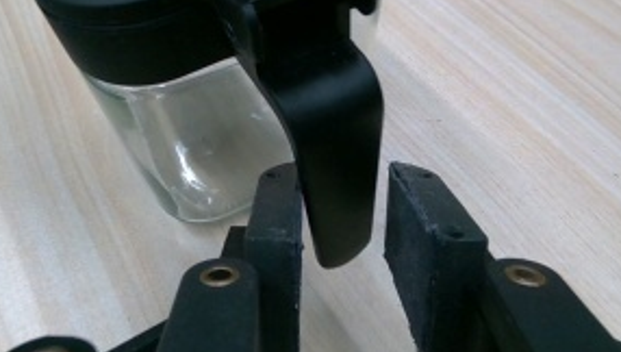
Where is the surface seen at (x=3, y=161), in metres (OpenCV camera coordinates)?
(-0.104, -0.005, 0.158)

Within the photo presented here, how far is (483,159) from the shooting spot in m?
0.160

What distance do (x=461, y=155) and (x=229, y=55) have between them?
0.099 m

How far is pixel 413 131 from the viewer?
0.544ft

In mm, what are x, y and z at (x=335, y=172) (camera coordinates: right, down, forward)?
(4, -1, 75)

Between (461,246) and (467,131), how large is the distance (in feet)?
0.339

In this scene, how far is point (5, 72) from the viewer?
7.01 inches

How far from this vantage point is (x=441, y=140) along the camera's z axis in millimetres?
164

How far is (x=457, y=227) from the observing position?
7.5cm

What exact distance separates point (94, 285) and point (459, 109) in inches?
5.27

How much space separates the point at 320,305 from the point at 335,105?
0.082m

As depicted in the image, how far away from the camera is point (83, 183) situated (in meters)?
0.154

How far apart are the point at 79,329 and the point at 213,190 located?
2.16 inches

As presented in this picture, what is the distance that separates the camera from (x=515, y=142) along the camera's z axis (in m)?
0.164

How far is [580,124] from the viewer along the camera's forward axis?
168 mm

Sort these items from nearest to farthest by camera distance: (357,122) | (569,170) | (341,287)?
(357,122)
(341,287)
(569,170)

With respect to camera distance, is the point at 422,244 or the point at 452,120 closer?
the point at 422,244

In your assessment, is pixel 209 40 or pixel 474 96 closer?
pixel 209 40

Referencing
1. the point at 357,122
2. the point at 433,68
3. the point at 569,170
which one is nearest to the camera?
the point at 357,122

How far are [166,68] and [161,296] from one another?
0.075 m

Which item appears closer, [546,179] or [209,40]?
[209,40]

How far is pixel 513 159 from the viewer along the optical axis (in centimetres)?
16.0

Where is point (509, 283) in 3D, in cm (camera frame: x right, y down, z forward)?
(2.8, 1.5, 6.8)
